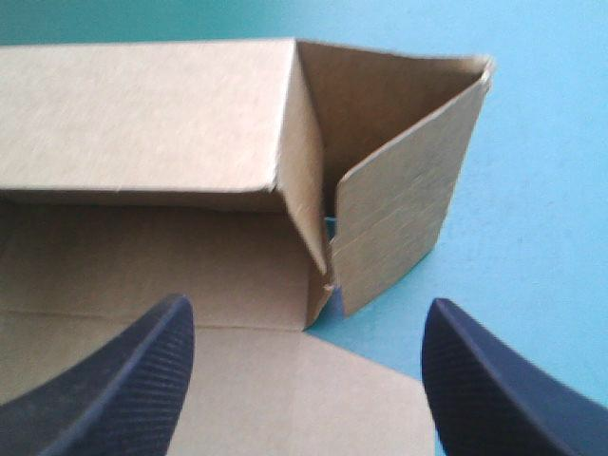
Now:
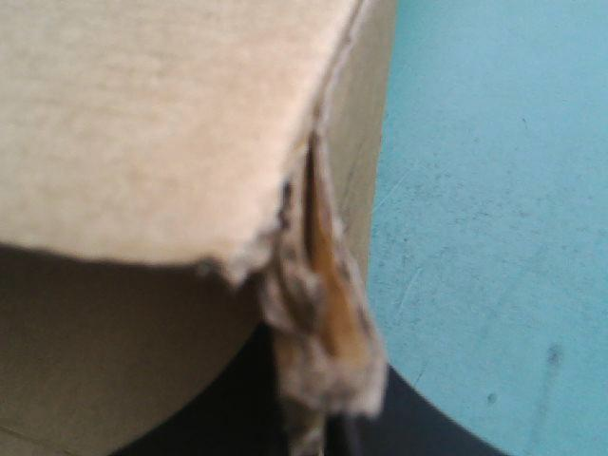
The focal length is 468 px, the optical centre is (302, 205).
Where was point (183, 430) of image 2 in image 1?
on the gripper
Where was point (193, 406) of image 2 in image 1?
on the gripper
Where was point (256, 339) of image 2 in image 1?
on the gripper
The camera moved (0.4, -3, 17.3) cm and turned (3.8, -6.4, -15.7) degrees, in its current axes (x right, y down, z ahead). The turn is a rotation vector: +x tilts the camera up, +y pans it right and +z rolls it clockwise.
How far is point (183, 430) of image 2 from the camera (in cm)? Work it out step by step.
Same point in image 1: it moves with the camera, so can't triangulate
Estimated depth ≈ 6.4 cm
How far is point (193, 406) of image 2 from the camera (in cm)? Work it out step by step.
Same point in image 1: it moves with the camera, so can't triangulate
Estimated depth ≈ 7.1 cm
